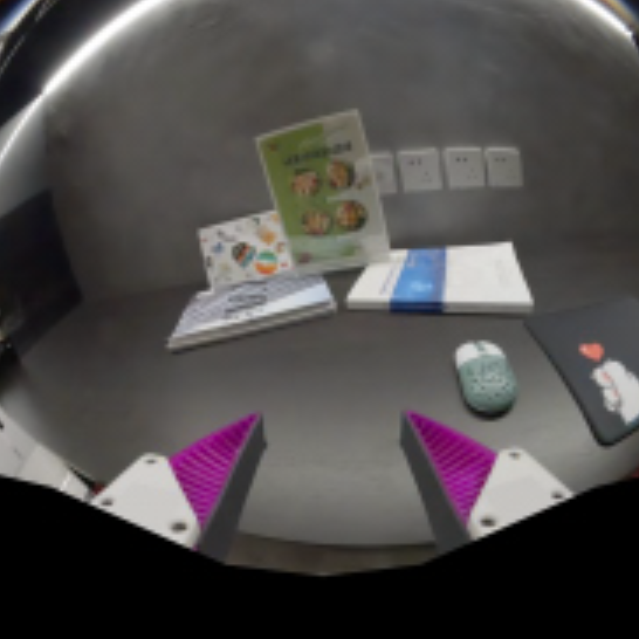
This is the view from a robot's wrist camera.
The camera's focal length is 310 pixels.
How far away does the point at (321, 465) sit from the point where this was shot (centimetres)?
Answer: ~25.8 centimeters.
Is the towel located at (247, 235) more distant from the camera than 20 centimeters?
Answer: Towel not visible.
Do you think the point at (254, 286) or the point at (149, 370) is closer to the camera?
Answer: The point at (149, 370).
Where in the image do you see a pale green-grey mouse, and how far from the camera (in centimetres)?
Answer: (486, 373), 27.3 centimeters
